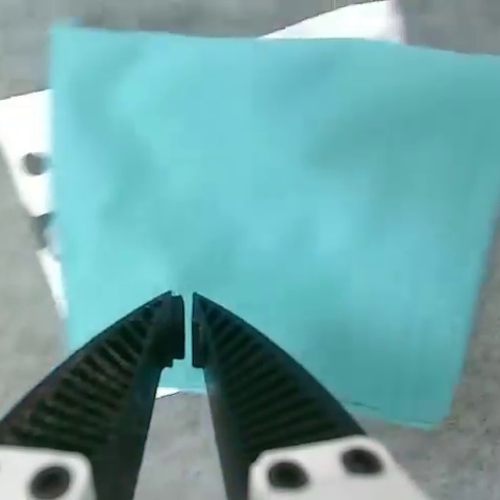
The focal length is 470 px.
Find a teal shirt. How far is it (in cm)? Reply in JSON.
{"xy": [281, 199], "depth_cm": 18.2}
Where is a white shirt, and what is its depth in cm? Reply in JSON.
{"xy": [22, 172], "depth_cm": 19.9}
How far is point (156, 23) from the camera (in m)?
0.201
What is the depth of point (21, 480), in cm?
7.0
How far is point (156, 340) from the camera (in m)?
0.115
